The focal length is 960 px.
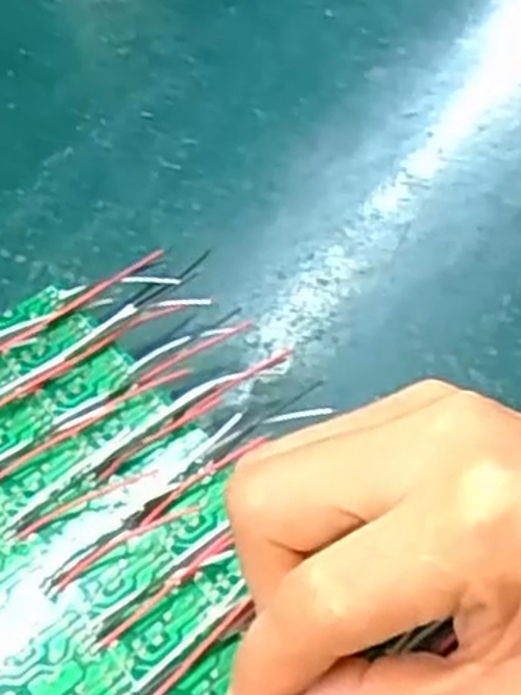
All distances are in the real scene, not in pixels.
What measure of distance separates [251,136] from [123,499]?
173mm

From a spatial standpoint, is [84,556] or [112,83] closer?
[84,556]

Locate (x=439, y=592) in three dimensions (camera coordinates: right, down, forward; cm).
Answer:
(3.5, 4.8, 19.6)

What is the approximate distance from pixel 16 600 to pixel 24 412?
5.7 centimetres

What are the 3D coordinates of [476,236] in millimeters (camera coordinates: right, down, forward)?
(81, -42, 362)

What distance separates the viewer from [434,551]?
0.193 m

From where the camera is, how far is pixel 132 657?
0.249m

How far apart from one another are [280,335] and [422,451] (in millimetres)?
124

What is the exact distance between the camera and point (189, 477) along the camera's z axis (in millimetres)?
279

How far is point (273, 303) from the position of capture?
0.332m

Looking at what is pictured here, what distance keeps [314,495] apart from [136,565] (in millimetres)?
72

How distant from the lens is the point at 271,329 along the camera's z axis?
32.5 cm

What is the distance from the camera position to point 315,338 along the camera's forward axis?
0.326m

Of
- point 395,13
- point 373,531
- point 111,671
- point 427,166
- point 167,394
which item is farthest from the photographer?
point 395,13

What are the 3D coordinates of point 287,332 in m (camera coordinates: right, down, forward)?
(0.009, -0.005, 0.326)

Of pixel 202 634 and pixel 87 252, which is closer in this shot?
pixel 202 634

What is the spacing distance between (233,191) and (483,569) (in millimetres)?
210

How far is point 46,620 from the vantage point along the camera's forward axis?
0.252 m

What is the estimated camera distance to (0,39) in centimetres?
40.6

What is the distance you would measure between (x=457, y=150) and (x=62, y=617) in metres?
0.240

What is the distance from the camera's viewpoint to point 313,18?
435 mm

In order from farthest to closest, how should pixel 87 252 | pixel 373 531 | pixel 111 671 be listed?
pixel 87 252
pixel 111 671
pixel 373 531

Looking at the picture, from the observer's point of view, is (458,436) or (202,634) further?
(202,634)
